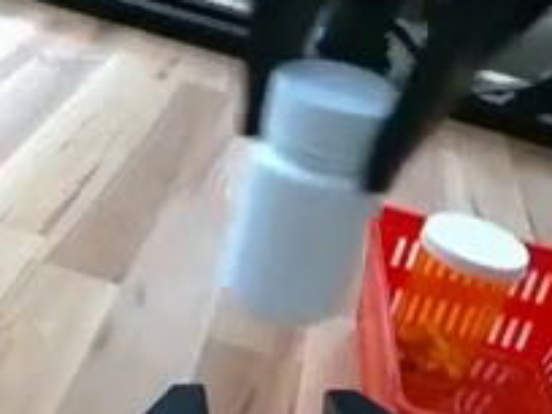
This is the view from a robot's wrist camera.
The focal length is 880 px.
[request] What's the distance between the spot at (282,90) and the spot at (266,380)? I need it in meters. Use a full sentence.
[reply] The distance of the spot at (282,90) from the spot at (266,380) is about 0.163 m.
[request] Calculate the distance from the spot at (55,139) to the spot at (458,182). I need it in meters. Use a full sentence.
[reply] The 3D distance between the spot at (55,139) and the spot at (458,182) comes to 0.279 m.
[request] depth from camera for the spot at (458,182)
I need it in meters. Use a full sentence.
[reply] The camera depth at the spot at (458,182) is 0.623 m.
